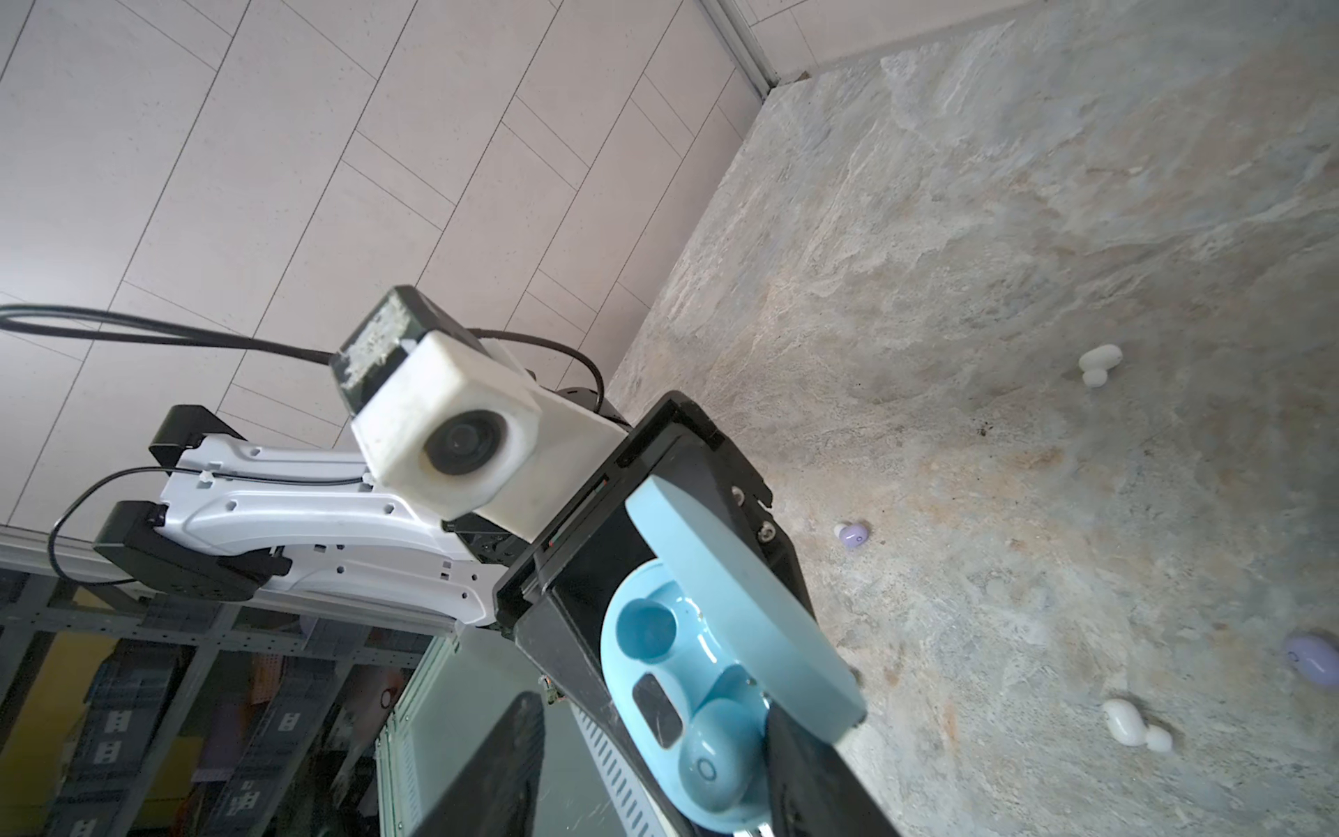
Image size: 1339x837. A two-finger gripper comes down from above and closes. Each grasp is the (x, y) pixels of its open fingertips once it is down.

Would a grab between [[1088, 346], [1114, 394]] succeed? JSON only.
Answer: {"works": true}

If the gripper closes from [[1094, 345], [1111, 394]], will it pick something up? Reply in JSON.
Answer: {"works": true}

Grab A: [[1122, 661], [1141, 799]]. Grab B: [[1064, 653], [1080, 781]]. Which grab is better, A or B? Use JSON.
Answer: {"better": "A", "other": "misses"}

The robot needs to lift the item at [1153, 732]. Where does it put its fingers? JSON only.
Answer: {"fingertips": [[1110, 764], [1156, 697]]}

